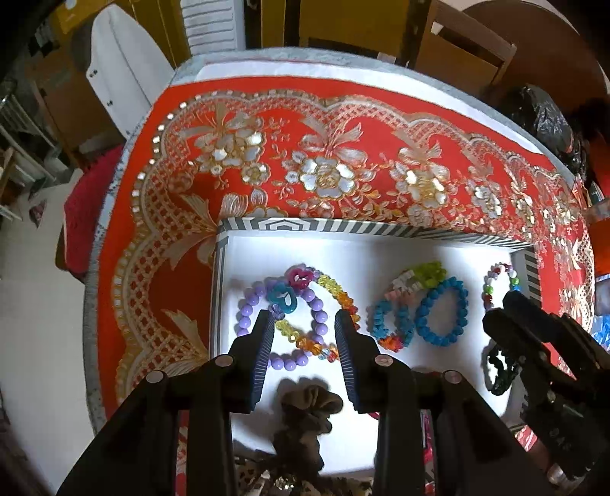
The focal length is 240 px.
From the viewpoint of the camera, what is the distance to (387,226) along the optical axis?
16.1cm

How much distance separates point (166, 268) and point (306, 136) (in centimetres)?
18.2

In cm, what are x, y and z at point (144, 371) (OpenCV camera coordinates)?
(-13.8, 9.9, 14.8)

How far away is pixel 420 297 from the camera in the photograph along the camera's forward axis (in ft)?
0.599

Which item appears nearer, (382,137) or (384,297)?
(384,297)

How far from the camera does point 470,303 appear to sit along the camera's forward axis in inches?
7.37

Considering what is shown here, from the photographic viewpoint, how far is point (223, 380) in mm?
70

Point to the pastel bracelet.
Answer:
[419, 273]

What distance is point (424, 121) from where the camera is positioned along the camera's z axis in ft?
0.811

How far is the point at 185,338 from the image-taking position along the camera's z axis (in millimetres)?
161

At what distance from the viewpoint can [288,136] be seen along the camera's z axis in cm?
21.5

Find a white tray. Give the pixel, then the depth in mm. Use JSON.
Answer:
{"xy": [343, 252], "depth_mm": 186}

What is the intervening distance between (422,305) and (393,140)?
0.180m

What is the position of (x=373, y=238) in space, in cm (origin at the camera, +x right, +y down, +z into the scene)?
(5.4, -1.4, 18.1)

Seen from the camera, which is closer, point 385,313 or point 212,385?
point 212,385

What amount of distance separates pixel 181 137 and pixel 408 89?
0.323 metres

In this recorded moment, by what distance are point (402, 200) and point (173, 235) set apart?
213 millimetres

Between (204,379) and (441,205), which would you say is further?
(441,205)

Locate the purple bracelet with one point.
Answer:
(244,317)

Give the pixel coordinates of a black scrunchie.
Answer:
(500, 380)

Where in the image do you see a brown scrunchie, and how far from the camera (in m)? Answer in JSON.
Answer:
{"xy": [309, 405], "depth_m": 0.140}

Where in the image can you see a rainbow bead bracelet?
(336, 294)

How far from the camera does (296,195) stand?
0.199m
